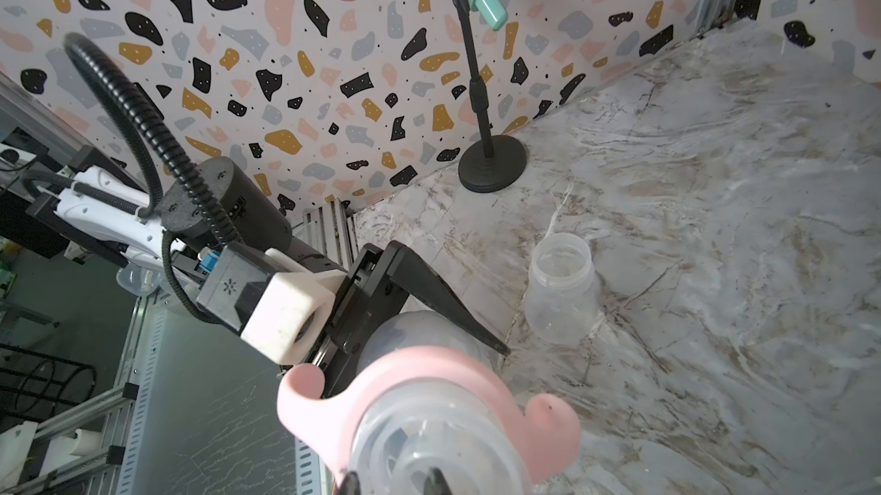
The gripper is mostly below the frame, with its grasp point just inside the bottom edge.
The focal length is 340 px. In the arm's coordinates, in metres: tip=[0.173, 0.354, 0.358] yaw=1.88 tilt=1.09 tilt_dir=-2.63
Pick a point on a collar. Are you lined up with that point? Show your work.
Collar: at (419, 372)
Where the gripper would land if lowered straight down: (401, 490)
Error right in the image ≈ 0.008 m
Error up in the image ≈ 0.031 m
Image right, in the arm's axes = (cos(yaw), sin(yaw)) = (cos(1.88), sin(1.88)) = (-0.304, 0.953)
Image up, in the arm's axes = (-sin(yaw), cos(yaw)) = (-0.953, -0.304)
Move = error right * image right + error up * image up = 0.008 * (-0.304, 0.953) + 0.031 * (-0.953, -0.304) = (-0.032, -0.002) m
Goal = tip + move = (0.173, 0.354) + (-0.032, -0.002) = (0.141, 0.352) m
Length of the move = sqrt((-0.032)^2 + (-0.002)^2) = 0.032 m
Lined up (within 0.02 m)? 0.032 >= 0.02, so no
